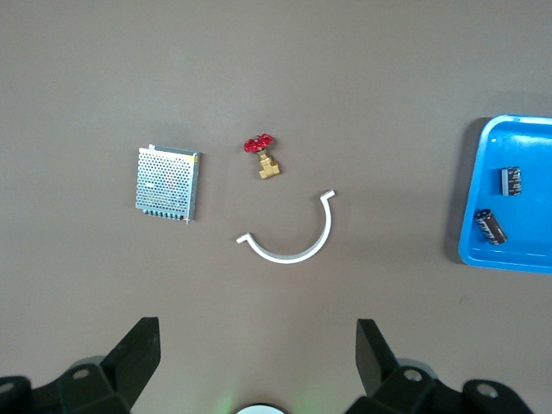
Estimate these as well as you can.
Which is more close to camera, the spot at (236, 402) or the spot at (278, 72)?
The spot at (278, 72) is closer to the camera.
Compute the depth of the spot at (71, 159) in camera coordinates.
Estimated at 63.5 cm.
depth of the spot at (178, 253)
It's 65.8 cm away.
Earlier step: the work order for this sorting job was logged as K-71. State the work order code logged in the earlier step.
K-71
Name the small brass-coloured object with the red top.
A valve
Depth to the tray seen at (473, 226), please.
I'd estimate 60.4 cm.
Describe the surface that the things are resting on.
They are on a plain, smooth grey-beige surface.
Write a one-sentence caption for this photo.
A gripper hovers over a small valve, a perforated metal box and a curved white handle, with a blue tray holding two dark cylindrical parts at the right.
